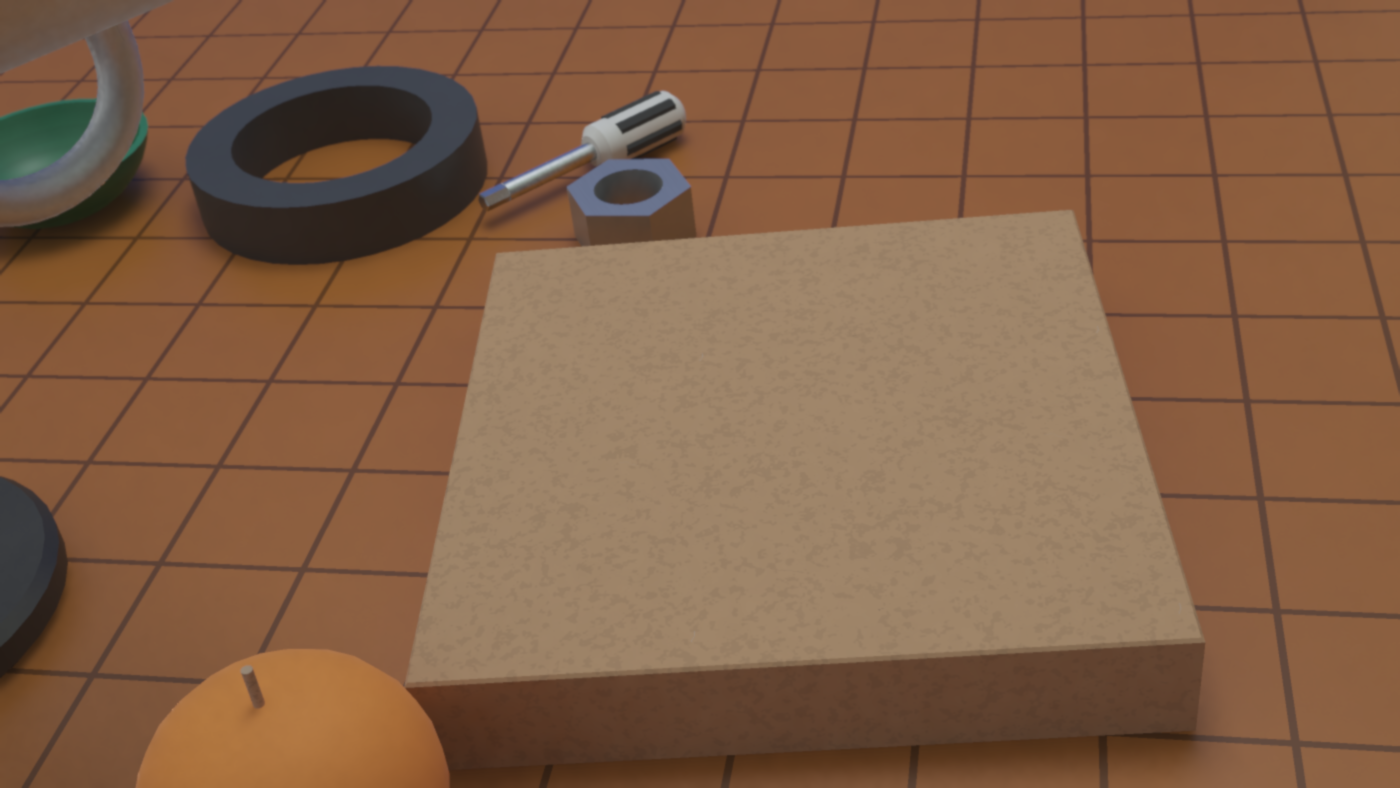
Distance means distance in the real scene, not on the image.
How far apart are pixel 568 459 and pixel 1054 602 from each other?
0.447 feet

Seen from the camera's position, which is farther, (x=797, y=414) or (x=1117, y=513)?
(x=797, y=414)

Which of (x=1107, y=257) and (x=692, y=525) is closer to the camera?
(x=692, y=525)

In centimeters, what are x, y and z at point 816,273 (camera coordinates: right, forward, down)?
(3.5, 51.9, -3.7)

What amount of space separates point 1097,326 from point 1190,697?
0.412ft

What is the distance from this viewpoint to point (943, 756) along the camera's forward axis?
0.403 m

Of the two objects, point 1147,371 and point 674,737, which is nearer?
point 674,737

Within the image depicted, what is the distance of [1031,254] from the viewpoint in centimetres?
51.5

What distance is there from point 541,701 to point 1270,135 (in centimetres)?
36.8

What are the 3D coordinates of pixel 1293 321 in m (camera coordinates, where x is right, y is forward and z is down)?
(0.183, 0.527, -0.022)

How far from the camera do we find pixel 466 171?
2.067ft

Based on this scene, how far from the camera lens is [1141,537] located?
0.412 metres

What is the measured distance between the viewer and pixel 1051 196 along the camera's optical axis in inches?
23.61

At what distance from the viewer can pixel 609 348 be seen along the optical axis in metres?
0.498

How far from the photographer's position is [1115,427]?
1.463 ft

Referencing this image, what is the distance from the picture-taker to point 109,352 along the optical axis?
0.579m

